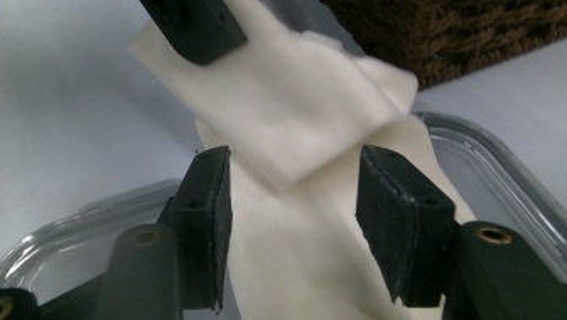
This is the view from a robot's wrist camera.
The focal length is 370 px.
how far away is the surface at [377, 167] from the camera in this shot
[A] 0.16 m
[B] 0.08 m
[B]
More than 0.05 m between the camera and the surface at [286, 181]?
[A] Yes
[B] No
[A]
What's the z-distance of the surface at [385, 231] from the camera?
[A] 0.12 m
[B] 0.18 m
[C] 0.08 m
[C]
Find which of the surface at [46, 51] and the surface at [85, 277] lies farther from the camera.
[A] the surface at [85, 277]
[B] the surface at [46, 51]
[B]
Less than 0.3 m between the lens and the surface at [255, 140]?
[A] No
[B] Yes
[B]
